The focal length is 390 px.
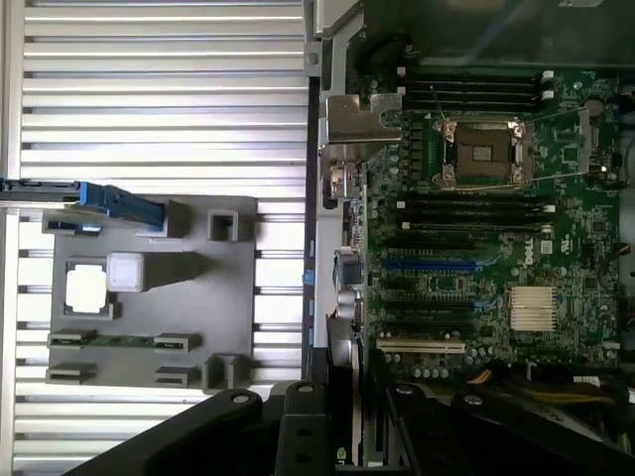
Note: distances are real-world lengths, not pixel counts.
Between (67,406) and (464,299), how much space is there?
0.444m

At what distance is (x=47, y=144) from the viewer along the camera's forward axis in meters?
0.436

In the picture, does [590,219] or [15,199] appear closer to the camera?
[15,199]

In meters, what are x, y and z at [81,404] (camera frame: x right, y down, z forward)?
(-0.259, 0.178, 0.426)

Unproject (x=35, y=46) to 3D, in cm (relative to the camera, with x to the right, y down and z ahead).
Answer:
(-31.8, -22.2, 43.6)

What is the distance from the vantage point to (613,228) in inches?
15.58

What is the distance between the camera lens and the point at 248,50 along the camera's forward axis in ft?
1.406

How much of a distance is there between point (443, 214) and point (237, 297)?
0.761ft

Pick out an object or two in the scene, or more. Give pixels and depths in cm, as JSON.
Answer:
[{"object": "gpu", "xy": [344, 392], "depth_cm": 13.2}, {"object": "green motherboard", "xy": [476, 248], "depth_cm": 39.8}, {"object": "memory stick", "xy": [114, 340], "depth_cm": 40.7}]

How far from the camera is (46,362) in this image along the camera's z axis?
42.8 cm

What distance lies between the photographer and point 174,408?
0.422 m

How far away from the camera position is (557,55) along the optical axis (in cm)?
37.5

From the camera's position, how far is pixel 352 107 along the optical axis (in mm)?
128

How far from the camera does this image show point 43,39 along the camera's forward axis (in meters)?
0.439

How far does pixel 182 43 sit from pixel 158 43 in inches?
1.07

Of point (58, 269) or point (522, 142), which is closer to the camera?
point (522, 142)

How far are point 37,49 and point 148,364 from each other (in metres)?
0.375

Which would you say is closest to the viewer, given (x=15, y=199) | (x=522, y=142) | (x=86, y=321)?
(x=15, y=199)
